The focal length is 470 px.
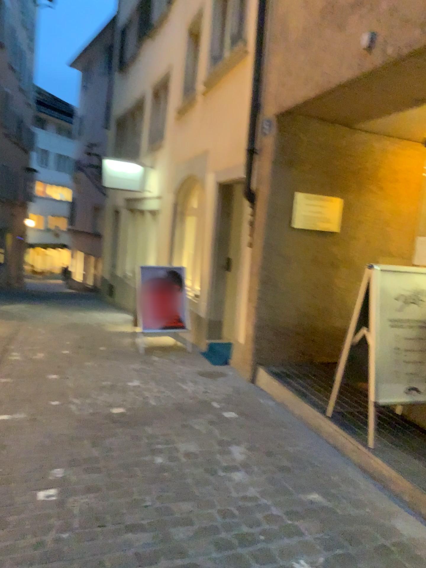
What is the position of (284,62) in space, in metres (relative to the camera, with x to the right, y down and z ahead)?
(0.65, -1.95, 4.28)

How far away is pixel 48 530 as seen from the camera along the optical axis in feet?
7.05

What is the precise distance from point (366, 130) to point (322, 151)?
1.75ft

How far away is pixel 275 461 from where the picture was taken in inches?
115

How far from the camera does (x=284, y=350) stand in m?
4.67

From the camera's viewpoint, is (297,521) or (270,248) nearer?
(297,521)

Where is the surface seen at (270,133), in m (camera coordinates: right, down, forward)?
(0.54, -1.33, 4.37)

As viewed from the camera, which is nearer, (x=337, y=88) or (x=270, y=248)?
(x=337, y=88)

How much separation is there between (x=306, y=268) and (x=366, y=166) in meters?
1.22

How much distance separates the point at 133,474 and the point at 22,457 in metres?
0.72

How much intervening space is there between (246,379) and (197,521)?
95.2 inches

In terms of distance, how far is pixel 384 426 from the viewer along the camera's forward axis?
3.23 m

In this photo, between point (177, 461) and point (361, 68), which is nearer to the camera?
point (177, 461)

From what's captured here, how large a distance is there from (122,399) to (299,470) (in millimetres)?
1693

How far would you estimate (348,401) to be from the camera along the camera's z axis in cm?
372

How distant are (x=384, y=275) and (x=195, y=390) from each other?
2.02 m

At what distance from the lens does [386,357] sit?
10.1ft

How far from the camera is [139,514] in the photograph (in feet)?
7.54

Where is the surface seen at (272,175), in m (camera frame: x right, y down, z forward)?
(0.56, -0.95, 4.38)

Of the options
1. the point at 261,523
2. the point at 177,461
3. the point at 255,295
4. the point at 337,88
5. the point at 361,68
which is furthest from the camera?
the point at 255,295

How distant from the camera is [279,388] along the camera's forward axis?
4254 millimetres

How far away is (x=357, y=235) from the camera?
484cm

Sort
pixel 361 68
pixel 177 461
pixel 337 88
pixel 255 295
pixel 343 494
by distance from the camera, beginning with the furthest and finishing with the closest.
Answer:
pixel 255 295, pixel 337 88, pixel 361 68, pixel 177 461, pixel 343 494
